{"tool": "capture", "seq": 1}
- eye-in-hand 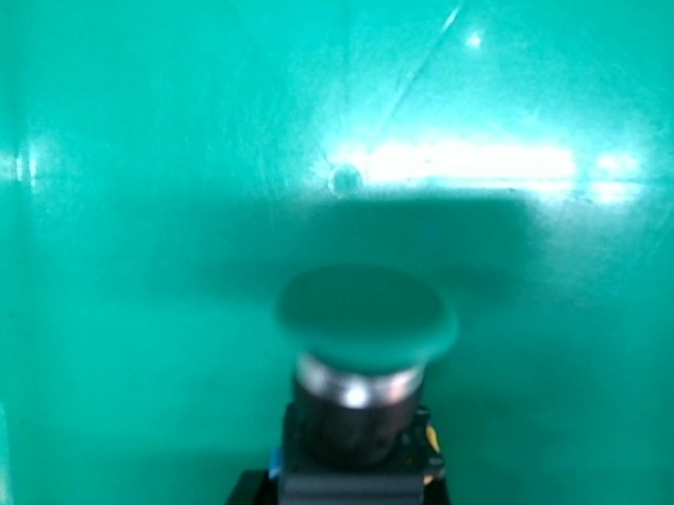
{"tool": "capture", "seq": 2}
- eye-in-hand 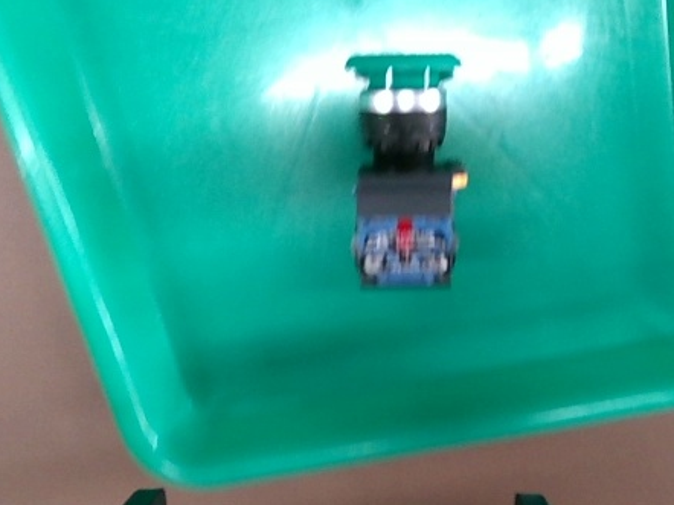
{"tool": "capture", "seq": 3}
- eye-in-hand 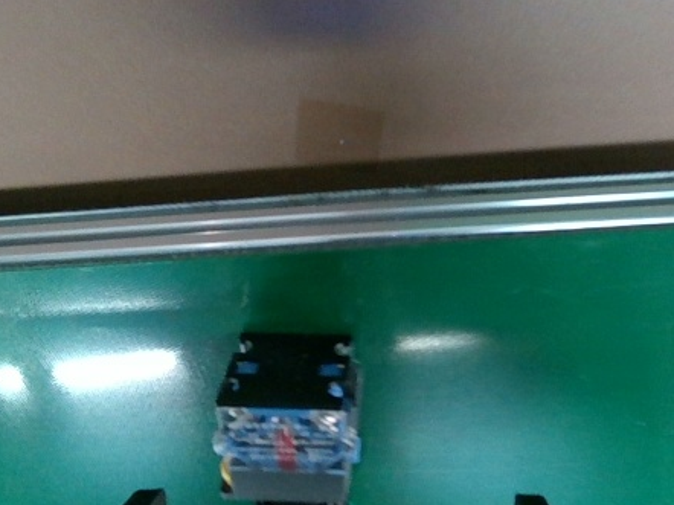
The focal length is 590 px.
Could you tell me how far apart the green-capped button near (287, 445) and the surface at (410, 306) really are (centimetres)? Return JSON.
{"result_cm": 5}
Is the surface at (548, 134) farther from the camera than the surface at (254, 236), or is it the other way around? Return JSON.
{"result": "surface at (548, 134)"}
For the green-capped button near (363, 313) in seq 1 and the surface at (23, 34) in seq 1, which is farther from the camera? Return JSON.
{"result": "surface at (23, 34) in seq 1"}
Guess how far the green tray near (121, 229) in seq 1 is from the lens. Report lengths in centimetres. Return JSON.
{"result_cm": 17}
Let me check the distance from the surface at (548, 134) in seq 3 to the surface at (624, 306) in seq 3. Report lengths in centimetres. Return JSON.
{"result_cm": 7}
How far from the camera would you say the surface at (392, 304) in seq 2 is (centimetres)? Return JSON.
{"result_cm": 24}
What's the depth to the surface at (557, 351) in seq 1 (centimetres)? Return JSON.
{"result_cm": 16}
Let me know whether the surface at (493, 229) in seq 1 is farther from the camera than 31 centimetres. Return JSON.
{"result": false}
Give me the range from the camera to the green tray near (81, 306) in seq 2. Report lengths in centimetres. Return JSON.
{"result_cm": 22}
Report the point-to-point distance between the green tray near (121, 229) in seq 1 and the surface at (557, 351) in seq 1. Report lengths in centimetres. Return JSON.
{"result_cm": 13}
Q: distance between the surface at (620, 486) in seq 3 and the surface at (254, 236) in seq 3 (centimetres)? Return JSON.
{"result_cm": 15}
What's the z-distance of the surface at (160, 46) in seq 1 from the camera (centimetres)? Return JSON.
{"result_cm": 17}
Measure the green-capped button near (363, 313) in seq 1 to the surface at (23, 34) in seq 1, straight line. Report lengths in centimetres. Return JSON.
{"result_cm": 13}
